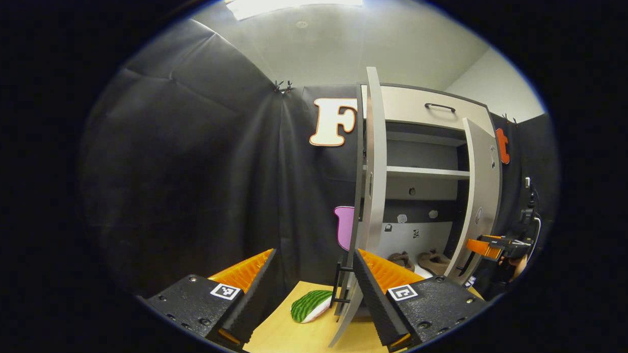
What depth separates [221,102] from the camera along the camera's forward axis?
0.346 meters

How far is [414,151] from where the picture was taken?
601mm

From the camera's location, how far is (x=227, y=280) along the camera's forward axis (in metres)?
0.075

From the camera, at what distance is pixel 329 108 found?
67.0 centimetres

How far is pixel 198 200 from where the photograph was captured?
299 millimetres

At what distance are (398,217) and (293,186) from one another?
1.603 feet

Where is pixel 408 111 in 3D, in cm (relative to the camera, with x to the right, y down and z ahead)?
(24.9, -19.8, 34.4)

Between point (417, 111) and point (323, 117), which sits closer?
point (417, 111)

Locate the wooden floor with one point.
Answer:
(297, 340)

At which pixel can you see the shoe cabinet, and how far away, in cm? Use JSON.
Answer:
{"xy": [428, 148], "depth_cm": 58.2}

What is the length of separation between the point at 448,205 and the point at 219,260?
3.019 ft

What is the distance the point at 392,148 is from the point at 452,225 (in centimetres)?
53.0

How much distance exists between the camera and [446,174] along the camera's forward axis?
0.377 metres

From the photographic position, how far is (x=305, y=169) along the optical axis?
0.696m

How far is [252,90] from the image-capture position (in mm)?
476

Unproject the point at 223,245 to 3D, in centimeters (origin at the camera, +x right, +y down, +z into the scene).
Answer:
(-24.8, 21.1, 35.5)

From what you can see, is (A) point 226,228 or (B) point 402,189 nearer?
(A) point 226,228

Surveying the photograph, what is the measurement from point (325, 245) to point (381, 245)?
0.260 meters

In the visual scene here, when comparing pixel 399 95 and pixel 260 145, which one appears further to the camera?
pixel 260 145
